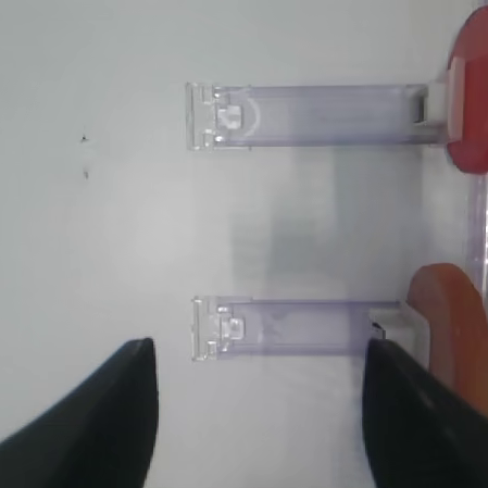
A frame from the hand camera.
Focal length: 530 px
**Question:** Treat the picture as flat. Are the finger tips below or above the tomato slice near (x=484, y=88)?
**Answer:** Below.

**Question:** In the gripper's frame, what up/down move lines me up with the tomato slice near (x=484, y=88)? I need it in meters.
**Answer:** Up: 0.043 m.

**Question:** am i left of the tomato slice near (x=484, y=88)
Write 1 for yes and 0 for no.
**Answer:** 1

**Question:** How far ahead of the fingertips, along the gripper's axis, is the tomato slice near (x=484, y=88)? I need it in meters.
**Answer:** 0.155 m.

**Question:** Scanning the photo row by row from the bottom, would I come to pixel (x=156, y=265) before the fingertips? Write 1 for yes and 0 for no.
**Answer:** 0.

